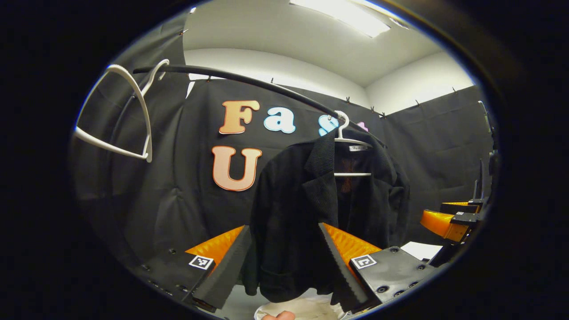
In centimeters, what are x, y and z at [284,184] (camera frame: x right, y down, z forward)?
(0.1, 5.8, 31.8)

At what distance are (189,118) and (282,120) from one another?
2.252 ft

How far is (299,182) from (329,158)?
3.47 inches

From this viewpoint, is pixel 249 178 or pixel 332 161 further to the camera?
pixel 249 178

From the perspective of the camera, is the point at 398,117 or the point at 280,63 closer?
the point at 398,117

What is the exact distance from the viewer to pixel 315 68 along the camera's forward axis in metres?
1.35

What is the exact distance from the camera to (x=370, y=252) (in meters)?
0.07

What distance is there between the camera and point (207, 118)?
857mm

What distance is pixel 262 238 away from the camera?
12.30 inches

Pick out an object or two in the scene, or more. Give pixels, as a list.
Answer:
- bare hanger [129,115]

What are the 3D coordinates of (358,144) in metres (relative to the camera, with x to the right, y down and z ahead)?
(0.187, -0.050, 0.325)

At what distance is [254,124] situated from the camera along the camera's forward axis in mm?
915

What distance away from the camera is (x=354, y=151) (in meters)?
0.33

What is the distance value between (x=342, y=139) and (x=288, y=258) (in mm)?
363

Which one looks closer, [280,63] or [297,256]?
[297,256]

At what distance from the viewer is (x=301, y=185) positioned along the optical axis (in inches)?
11.85

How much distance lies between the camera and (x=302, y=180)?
0.31 meters

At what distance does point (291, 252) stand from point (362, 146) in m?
0.35
